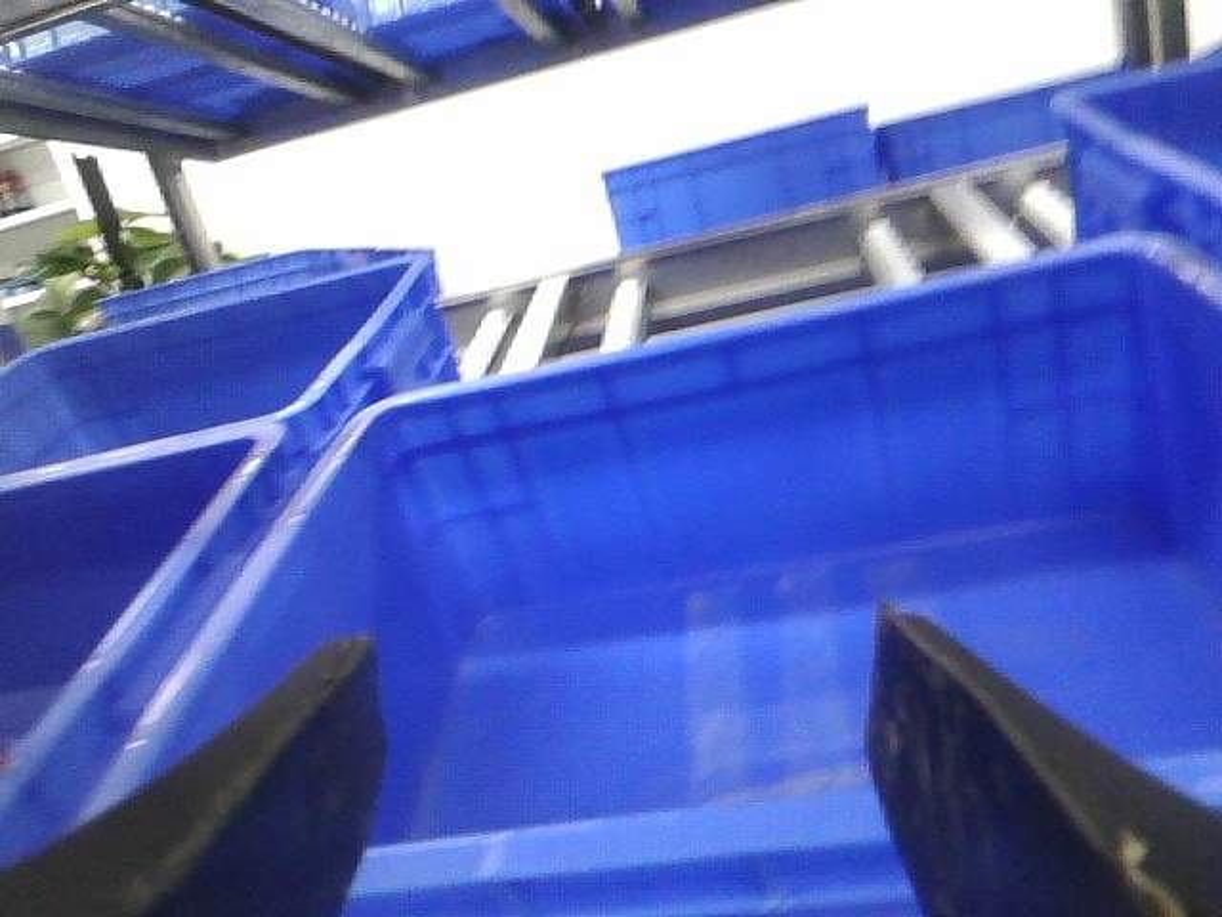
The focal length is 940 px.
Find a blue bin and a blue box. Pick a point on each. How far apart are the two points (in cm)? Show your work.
Blue bin: pixel (617, 568), depth ≈ 57.6 cm
Blue box: pixel (783, 170), depth ≈ 147.9 cm
Difference in the image plane ≈ 56.7 cm
Depth difference = 147.9 - 57.6 = 90.3 cm
Straight-line distance = sqrt(difference in the image plane^2 + depth difference^2) = sqrt(56.7^2 + 90.3^2) = 106.6 cm
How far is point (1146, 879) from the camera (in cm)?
6.3
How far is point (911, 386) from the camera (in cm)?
50.0
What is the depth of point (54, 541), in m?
0.609
